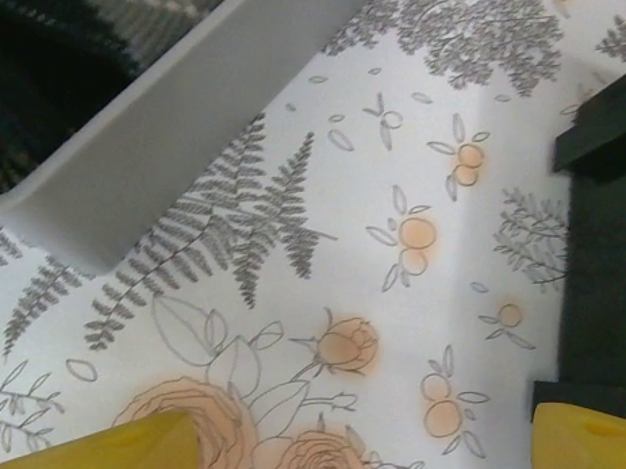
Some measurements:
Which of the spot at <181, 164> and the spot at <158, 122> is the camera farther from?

spot at <181, 164>

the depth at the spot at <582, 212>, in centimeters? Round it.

18

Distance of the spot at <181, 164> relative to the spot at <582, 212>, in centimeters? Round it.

14

